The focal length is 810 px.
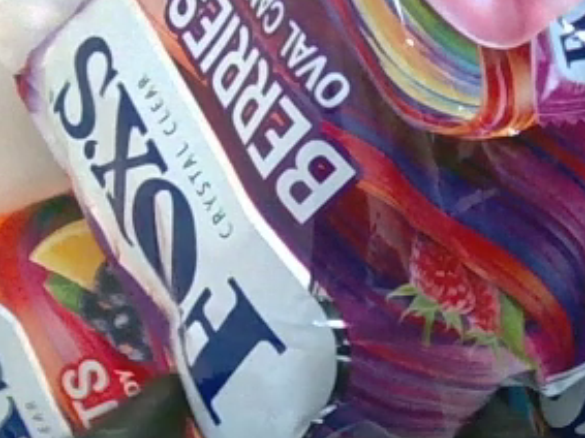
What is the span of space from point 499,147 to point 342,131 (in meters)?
0.021

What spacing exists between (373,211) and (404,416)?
30 mm

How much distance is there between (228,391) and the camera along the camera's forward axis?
0.380 ft

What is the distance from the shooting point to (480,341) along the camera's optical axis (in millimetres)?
111

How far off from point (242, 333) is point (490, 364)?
3.5 cm

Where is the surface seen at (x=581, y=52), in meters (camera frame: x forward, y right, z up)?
(0.101, 0.036, 0.021)

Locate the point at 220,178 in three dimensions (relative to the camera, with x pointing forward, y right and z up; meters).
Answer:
(0.117, -0.010, 0.006)

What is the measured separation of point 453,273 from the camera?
0.358ft

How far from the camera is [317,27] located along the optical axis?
0.111 m

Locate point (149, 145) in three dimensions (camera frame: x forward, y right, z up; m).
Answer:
(0.125, -0.021, 0.011)

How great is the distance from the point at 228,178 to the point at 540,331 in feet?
0.161

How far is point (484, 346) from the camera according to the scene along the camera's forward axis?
11.1cm

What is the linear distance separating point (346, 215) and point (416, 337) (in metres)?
0.019

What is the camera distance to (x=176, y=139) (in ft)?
0.401

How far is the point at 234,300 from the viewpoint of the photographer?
115mm

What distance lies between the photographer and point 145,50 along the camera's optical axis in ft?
0.419

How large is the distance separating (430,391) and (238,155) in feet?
0.141

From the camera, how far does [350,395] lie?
4.37 inches
